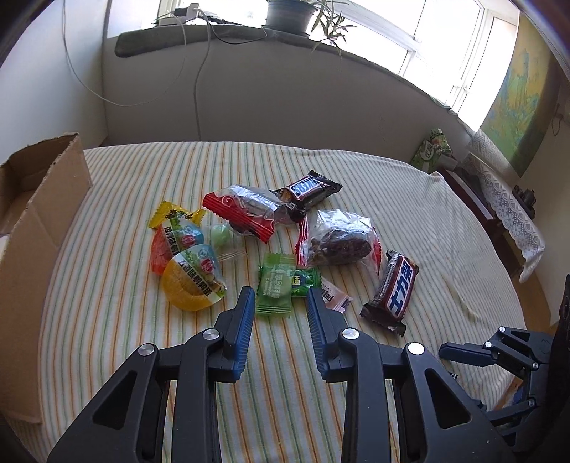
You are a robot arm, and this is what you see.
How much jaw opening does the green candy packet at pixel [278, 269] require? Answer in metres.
Approx. 0.022m.
